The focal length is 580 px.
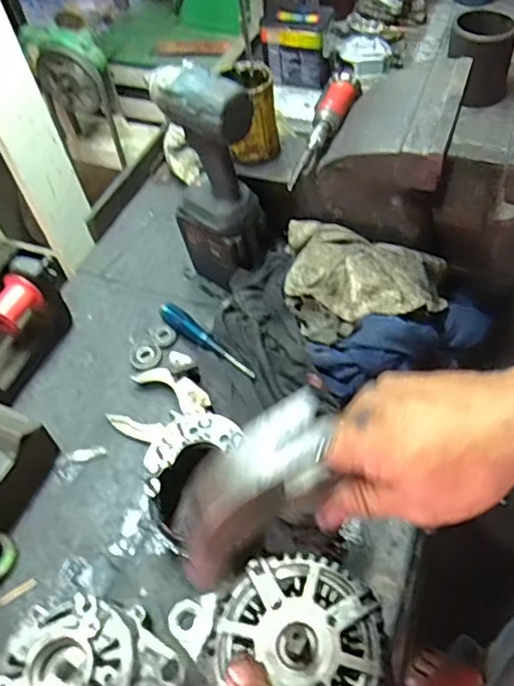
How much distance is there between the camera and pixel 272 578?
0.470m

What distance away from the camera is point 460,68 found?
66.4cm

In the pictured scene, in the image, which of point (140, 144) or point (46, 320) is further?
point (140, 144)

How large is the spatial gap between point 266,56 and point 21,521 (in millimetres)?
862

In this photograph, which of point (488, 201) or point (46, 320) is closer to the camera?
point (488, 201)

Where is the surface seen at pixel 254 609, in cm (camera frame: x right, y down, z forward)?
(-0.1, 19.7, 45.9)

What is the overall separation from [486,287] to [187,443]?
1.514 feet

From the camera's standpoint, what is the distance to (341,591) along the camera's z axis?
1.516 ft

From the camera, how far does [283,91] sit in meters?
1.086

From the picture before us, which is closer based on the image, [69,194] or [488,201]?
[488,201]

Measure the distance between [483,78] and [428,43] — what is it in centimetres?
25.1

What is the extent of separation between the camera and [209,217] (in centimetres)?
73.7

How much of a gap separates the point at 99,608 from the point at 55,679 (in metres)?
0.060

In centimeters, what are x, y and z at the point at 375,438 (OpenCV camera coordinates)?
(6.7, 5.3, 33.0)

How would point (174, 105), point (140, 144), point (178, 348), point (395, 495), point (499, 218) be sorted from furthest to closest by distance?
point (140, 144) > point (178, 348) > point (499, 218) > point (174, 105) > point (395, 495)

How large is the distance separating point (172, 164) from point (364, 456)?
2.610 feet

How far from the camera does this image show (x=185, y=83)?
599 mm

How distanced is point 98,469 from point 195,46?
3.345ft

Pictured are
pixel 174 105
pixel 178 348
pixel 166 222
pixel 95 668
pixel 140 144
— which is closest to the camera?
pixel 95 668

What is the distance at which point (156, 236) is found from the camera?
96.6 cm

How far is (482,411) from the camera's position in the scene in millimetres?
331

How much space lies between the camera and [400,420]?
1.094 feet

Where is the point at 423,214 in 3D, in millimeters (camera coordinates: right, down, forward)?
(207, -160, 700)
